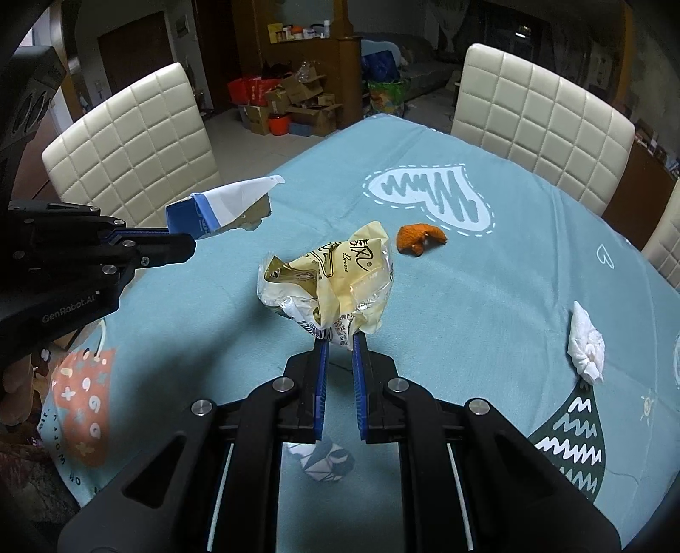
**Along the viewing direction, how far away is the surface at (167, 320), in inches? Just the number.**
8

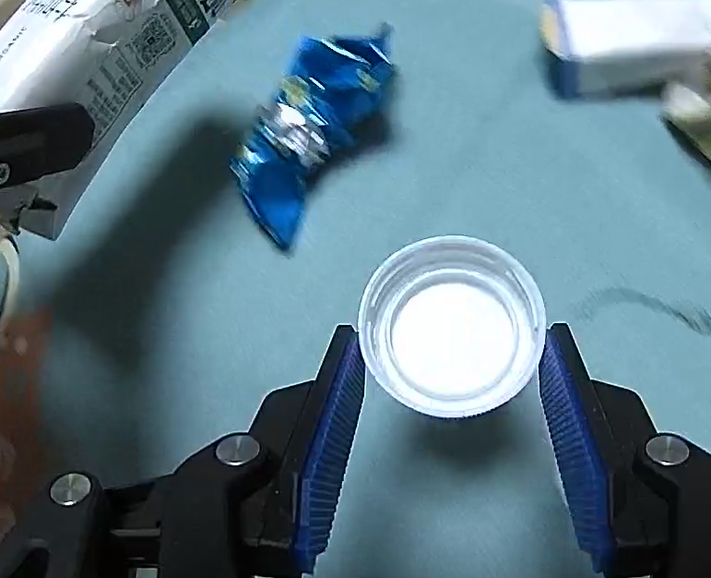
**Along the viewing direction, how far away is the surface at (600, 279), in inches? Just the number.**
7

